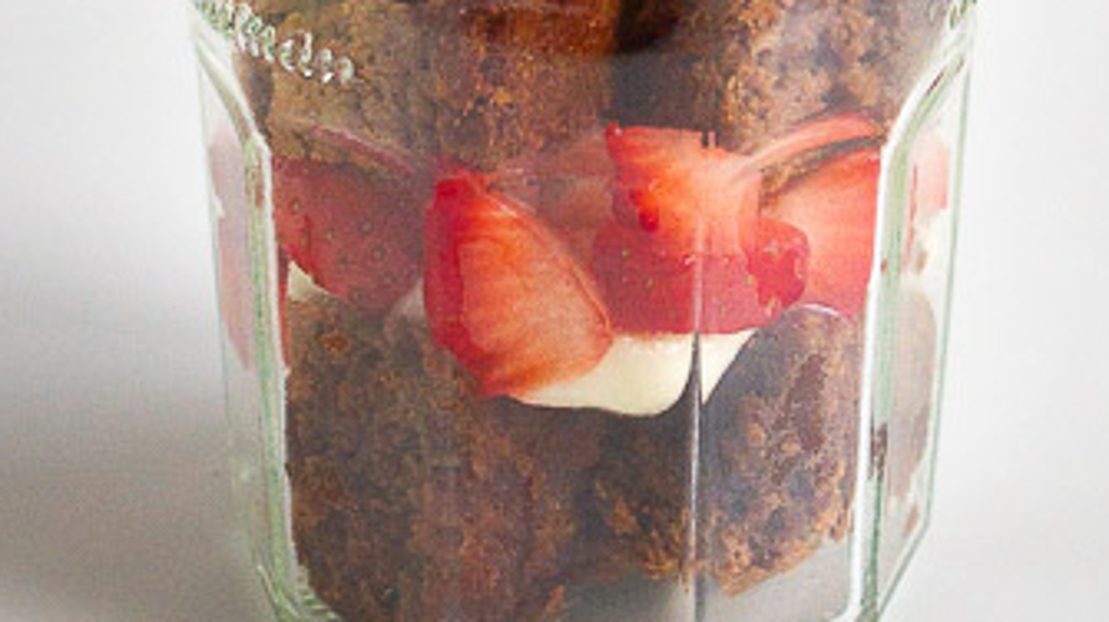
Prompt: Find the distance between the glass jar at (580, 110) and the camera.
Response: Approximately 43 cm.

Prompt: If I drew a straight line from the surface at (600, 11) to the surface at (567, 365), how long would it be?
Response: Roughly 3 cm.

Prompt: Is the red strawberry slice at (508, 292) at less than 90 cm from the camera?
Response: yep

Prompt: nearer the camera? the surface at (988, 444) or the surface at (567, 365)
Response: The surface at (567, 365) is in front.

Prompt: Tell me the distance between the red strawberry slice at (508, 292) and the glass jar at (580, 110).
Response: Just about 2 cm.

